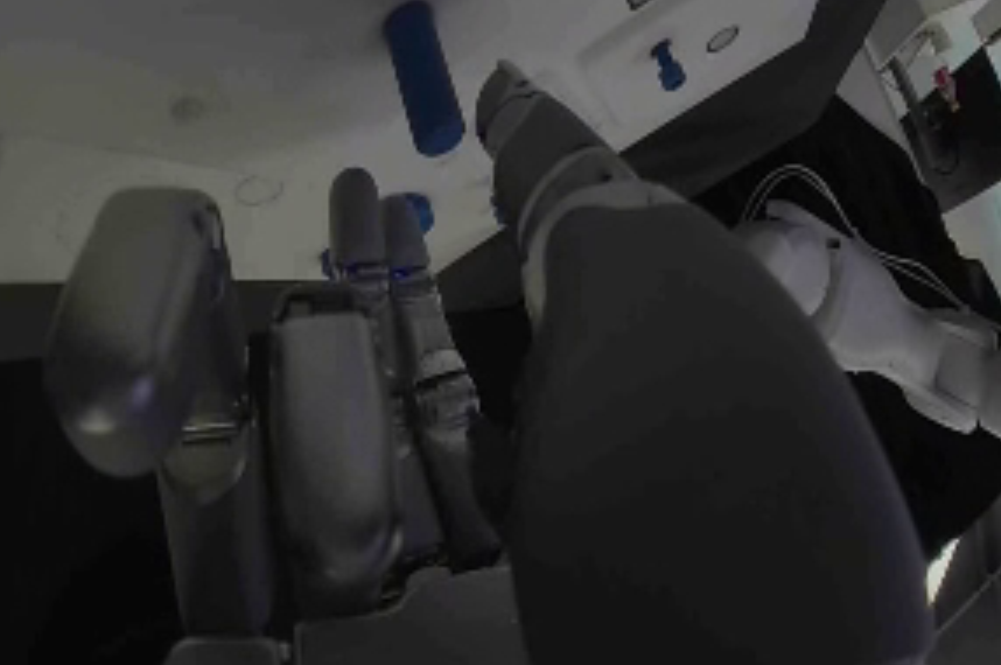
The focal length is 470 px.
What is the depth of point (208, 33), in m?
0.10
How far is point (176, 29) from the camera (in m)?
0.09
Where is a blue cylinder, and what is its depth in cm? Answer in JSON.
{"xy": [421, 68], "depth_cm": 12.9}
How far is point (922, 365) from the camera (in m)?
0.47
